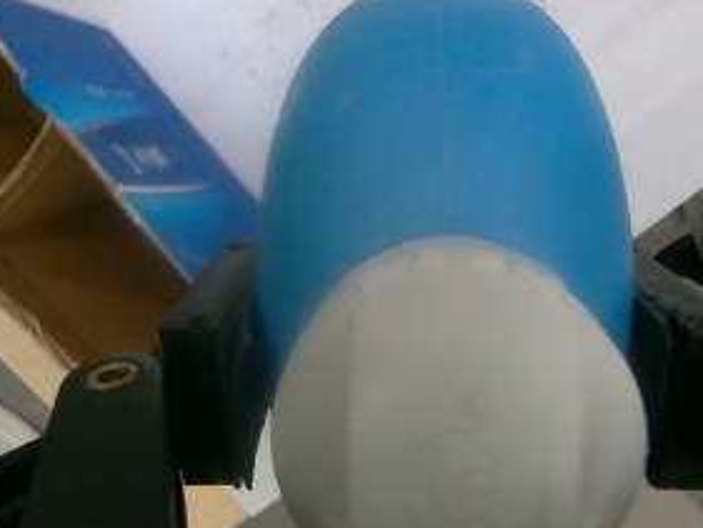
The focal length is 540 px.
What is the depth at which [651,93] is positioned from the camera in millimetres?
379

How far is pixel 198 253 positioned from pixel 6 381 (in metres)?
1.291

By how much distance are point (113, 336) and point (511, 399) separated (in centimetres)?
33.9

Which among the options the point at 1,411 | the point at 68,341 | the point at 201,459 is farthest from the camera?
the point at 1,411

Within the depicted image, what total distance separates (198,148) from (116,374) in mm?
356

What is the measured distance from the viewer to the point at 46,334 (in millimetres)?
312

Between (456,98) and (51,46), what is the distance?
1.078 ft

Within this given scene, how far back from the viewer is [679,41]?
14.49 inches

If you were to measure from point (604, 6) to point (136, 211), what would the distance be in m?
0.337

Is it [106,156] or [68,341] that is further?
[68,341]

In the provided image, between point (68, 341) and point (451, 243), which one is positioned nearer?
point (451, 243)

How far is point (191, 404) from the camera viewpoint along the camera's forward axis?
7.7 centimetres

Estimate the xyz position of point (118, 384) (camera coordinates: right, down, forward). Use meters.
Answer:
(-0.030, 0.016, 0.072)

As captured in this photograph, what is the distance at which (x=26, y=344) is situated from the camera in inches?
20.53

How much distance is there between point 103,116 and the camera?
0.317 meters

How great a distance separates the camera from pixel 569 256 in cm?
7.1

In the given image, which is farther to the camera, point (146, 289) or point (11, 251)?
point (146, 289)

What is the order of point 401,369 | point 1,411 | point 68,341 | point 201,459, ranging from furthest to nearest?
1. point 1,411
2. point 68,341
3. point 201,459
4. point 401,369

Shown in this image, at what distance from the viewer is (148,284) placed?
15.98 inches

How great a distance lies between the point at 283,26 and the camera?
400mm

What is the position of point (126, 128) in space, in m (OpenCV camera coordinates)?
(-0.135, -0.081, 0.330)

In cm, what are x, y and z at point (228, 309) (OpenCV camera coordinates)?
(-1.8, 0.7, 8.0)

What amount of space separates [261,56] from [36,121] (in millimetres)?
187
